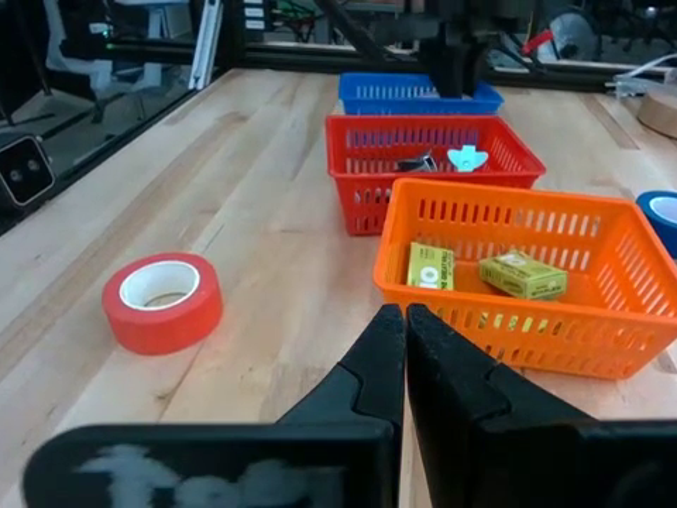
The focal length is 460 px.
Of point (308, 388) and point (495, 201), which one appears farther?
point (495, 201)

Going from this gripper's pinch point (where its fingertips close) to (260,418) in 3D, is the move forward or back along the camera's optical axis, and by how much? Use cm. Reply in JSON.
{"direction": "forward", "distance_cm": 11.7}

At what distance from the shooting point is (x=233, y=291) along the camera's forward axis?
11.78 inches

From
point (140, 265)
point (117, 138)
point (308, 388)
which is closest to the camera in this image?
point (308, 388)

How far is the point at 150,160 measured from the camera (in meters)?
0.452

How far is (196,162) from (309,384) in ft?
0.940

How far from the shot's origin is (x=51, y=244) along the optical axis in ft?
1.113

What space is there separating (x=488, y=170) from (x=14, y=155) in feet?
1.208

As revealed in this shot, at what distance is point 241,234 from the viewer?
1.146 feet

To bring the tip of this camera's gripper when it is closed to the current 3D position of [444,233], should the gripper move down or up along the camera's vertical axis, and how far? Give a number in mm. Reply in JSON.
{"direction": "up", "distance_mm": 32}

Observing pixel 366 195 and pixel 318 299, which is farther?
pixel 366 195

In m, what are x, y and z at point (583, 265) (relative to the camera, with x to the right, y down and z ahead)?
(0.164, 0.008, 0.297)

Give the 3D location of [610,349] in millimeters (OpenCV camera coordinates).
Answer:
(133, 47, 216)

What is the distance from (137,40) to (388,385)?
851 mm

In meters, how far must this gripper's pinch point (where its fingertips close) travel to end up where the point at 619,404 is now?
0.182

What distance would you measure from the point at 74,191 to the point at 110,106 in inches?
109.76

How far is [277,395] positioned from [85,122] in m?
2.950

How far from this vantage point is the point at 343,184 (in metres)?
0.315

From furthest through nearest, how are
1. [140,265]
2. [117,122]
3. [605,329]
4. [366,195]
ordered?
[117,122], [366,195], [140,265], [605,329]

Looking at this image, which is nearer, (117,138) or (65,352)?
(65,352)

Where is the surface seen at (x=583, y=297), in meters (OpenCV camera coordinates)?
(0.156, 0.027, 0.282)

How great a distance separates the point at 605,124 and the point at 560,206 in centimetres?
34.0

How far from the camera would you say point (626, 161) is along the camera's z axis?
456mm

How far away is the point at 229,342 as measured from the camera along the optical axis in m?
0.265

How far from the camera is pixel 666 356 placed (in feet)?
0.820

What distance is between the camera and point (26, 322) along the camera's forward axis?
0.914 ft

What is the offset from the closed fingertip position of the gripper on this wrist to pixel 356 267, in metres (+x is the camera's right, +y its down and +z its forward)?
(-0.005, -0.009, 0.210)
